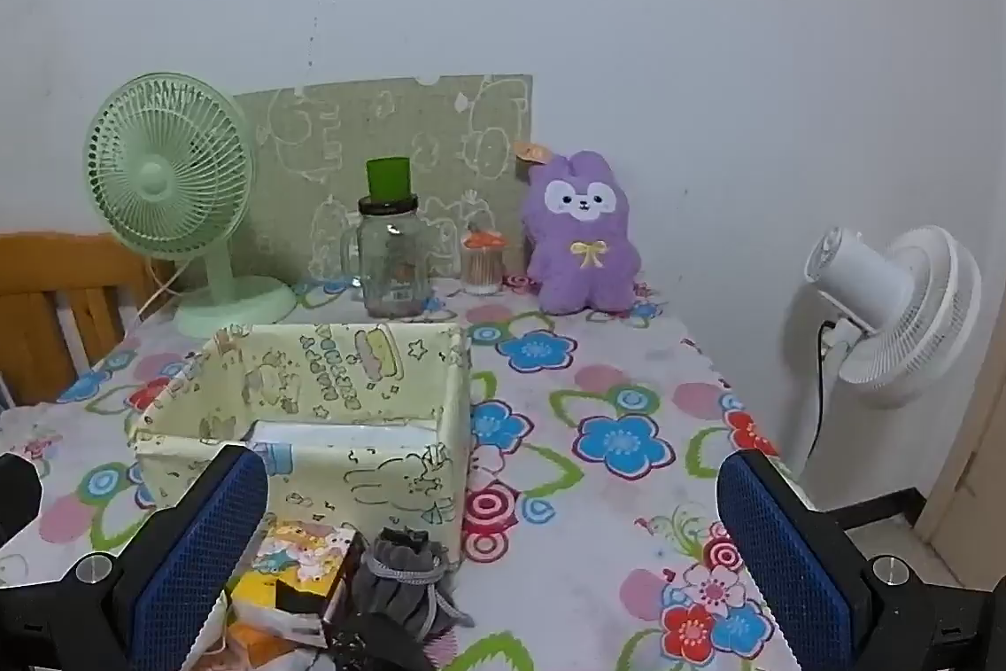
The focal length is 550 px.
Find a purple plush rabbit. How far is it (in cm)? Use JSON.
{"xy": [585, 259], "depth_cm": 63.6}
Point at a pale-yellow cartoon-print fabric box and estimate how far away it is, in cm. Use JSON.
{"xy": [325, 378], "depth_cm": 40.9}
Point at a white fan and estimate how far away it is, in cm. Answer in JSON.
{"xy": [910, 299], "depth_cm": 60.0}
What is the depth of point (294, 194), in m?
0.738
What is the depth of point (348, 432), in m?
0.410
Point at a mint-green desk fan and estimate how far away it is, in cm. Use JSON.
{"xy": [167, 143], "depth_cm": 48.5}
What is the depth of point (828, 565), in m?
0.063
